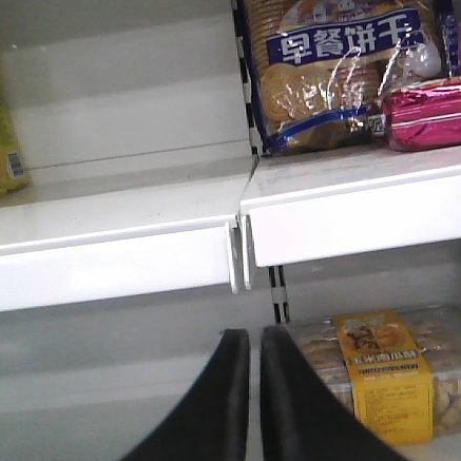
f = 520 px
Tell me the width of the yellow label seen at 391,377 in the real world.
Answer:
approximately 7.3 cm
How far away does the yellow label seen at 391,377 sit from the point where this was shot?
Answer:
approximately 47.9 cm
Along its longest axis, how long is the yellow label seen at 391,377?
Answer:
approximately 14.4 cm
